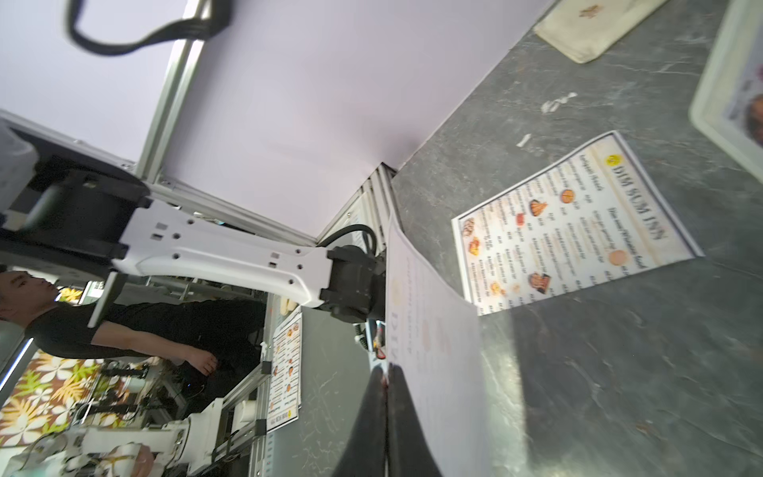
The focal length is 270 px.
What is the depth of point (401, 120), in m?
0.532
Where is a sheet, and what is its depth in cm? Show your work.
Location: (584, 225)
Endpoints: (552, 164), (587, 287)
Span in pixels = sqrt((587 - 552)^2 + (287 - 164)^2) = 128 px
Actual span: about 13.7 cm
Distance from the camera = focal length * actual span / span in pixels = 270 * 13.7 / 128 = 28.9 cm
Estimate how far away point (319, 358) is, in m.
0.547
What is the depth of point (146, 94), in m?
0.442
